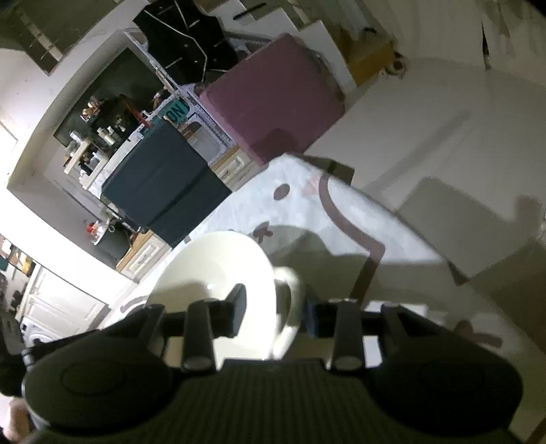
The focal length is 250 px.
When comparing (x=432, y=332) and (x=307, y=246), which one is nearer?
(x=432, y=332)

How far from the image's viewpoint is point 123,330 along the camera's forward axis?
2.68 inches

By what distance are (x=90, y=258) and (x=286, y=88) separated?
6.495 ft

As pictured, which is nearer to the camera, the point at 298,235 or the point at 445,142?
the point at 298,235

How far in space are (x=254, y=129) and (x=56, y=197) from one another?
5.947 ft

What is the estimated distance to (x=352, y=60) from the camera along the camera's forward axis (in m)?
1.77

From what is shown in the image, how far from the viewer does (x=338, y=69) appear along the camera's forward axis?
172.8 centimetres

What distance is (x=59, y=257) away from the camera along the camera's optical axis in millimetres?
1536

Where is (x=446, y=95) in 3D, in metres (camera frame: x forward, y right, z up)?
(1.227, 1.163, 0.916)

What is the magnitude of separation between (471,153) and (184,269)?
4.453ft

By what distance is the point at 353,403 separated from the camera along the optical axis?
0.141 ft

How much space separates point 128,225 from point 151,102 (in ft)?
3.31

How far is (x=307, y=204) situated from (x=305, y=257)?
6.3cm

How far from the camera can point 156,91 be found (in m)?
1.64

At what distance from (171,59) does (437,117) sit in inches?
65.65

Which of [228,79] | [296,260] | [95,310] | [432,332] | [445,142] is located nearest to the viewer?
[432,332]

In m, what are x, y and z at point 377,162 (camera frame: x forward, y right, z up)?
(1.278, 0.574, 0.383)

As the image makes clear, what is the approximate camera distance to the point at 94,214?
73.65 inches

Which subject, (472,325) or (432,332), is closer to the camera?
(432,332)

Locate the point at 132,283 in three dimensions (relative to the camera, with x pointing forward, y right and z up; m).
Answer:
(1.981, -1.250, -0.457)

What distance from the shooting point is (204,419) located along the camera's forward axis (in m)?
0.04

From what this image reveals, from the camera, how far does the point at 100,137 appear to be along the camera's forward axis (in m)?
1.44

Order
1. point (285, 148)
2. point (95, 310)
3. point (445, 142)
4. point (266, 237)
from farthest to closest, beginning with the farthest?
1. point (95, 310)
2. point (285, 148)
3. point (445, 142)
4. point (266, 237)
